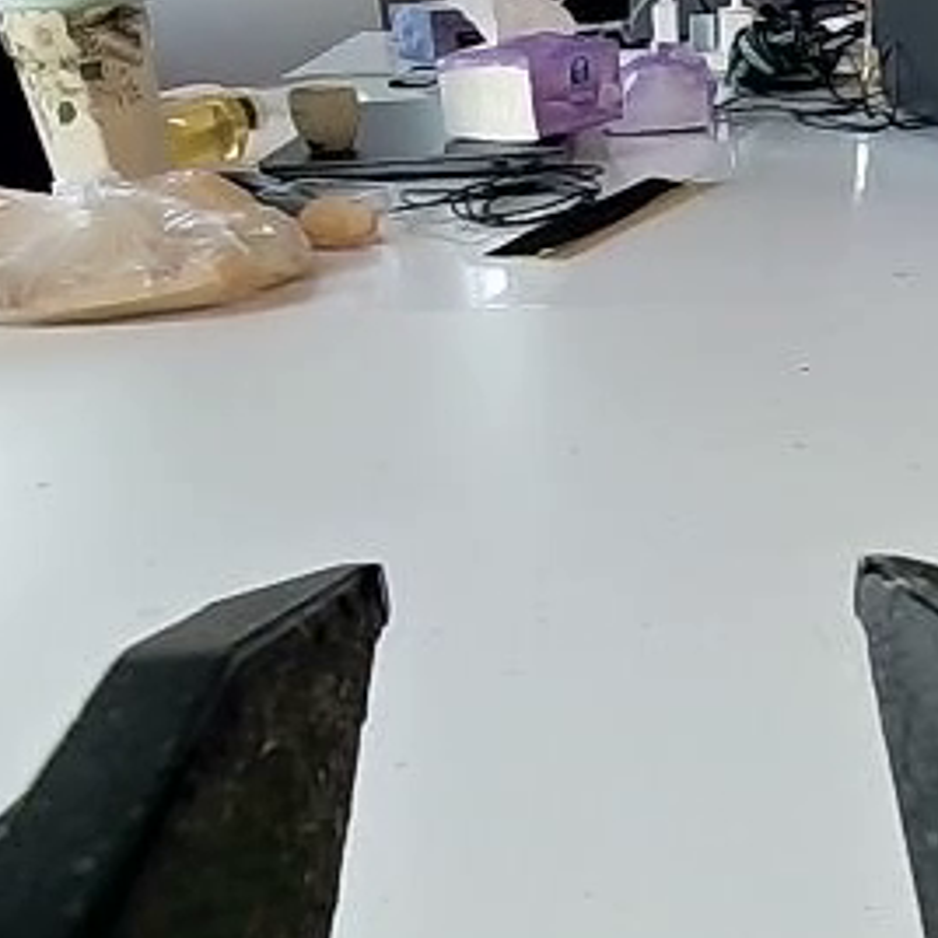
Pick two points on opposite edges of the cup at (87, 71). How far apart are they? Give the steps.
True size ≈ 8.4 cm
Edge pixels: (18, 82), (156, 61)
Size in pixels = √((156 - 18)² + (82 - 61)²) = 140 px
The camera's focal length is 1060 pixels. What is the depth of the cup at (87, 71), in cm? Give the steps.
Distance = focal length · true size / size in pixels = 1060 · 8.4 / 140 = 63.6 cm
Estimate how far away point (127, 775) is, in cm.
6.2
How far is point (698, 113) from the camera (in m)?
0.984
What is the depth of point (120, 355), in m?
0.532
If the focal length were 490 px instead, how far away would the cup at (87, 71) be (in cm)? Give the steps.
Distance = focal length · true size / size in pixels = 490 · 8.4 / 140 = 29.4 cm
